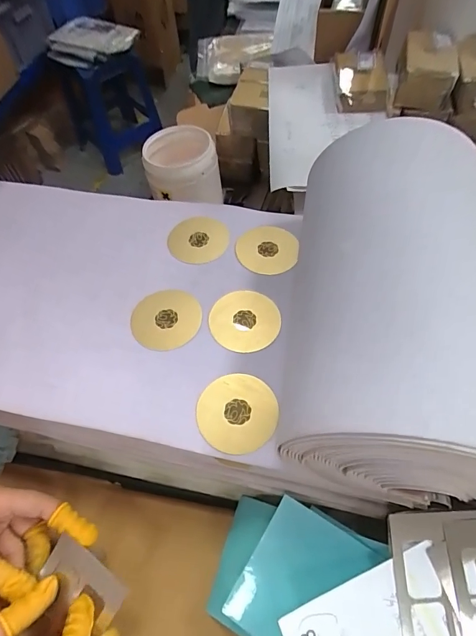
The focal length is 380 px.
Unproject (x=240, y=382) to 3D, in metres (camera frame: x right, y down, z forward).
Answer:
(0.002, 0.050, 0.290)

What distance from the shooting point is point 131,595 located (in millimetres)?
302

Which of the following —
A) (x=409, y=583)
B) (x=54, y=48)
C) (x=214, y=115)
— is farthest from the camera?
(x=54, y=48)

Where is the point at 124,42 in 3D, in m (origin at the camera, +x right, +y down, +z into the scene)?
(-0.462, -1.117, 1.589)

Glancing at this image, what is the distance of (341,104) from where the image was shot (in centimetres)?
46.9

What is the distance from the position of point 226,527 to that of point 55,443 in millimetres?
180

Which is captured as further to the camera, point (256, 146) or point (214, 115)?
point (214, 115)

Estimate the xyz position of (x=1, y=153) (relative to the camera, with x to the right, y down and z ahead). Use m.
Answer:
(-0.967, -0.669, 1.571)

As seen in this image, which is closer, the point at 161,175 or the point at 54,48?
the point at 161,175

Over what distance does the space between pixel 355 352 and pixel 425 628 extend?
0.332 meters

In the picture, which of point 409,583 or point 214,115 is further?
point 214,115

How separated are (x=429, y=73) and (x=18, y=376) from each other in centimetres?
54.6

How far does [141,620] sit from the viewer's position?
0.292 m

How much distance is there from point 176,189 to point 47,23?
5.641 feet

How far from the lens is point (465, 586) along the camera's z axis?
0.763 ft

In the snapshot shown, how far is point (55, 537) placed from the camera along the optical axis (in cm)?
30.2

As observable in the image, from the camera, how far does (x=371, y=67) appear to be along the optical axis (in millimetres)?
500

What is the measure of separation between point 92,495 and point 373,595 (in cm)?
25.0

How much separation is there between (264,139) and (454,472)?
0.465 m

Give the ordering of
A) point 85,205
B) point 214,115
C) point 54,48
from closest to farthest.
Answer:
point 85,205, point 214,115, point 54,48

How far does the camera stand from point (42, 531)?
0.976ft

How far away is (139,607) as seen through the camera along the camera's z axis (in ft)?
0.974

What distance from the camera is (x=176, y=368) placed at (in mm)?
297
